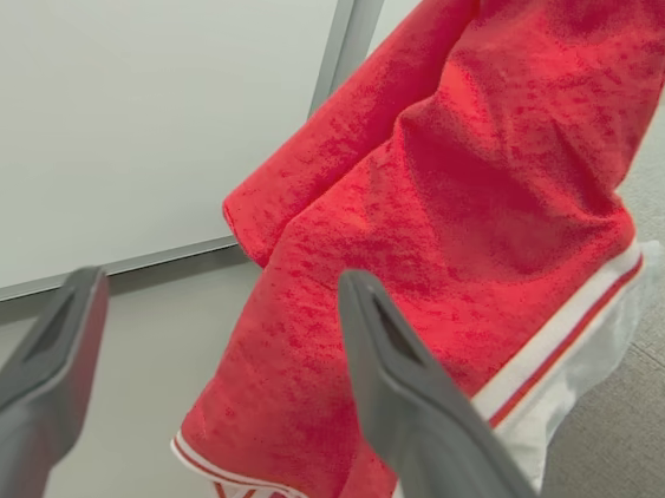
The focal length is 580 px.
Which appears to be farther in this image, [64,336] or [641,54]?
[641,54]

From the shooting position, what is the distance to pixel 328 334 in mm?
228

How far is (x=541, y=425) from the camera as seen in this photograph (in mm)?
218

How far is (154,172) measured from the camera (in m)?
0.673

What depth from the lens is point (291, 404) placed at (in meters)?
0.246

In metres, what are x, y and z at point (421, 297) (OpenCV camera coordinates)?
(0.031, 0.017, 0.214)

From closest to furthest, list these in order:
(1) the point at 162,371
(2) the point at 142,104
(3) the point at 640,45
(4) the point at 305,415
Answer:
(3) the point at 640,45
(4) the point at 305,415
(2) the point at 142,104
(1) the point at 162,371

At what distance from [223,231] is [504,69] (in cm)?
66.1

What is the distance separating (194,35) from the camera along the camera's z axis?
0.608 m

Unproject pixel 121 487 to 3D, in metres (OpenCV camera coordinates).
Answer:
(-0.210, 0.244, 0.549)

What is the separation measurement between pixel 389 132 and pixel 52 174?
48.1cm

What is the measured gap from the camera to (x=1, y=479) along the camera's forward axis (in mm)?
59

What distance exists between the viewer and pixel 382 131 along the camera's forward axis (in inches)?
8.74

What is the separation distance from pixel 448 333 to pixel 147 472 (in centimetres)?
47.6

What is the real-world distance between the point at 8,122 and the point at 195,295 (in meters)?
0.386

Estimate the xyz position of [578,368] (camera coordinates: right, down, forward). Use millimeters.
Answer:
(84, 42, 221)

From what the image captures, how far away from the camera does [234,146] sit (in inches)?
29.12

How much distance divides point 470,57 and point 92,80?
475 mm

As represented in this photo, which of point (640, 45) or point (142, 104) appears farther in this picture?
point (142, 104)

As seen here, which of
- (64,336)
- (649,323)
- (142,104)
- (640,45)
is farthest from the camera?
(142,104)

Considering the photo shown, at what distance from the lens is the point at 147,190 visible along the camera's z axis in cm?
68.0

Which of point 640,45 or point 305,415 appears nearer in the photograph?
point 640,45

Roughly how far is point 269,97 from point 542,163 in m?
0.586
